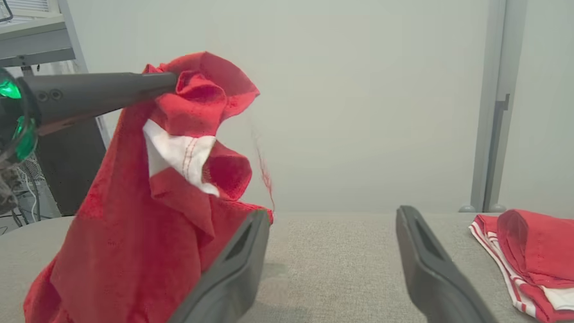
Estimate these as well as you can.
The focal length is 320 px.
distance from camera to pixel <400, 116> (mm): 718
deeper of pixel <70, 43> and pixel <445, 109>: pixel <70, 43>
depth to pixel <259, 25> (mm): 749
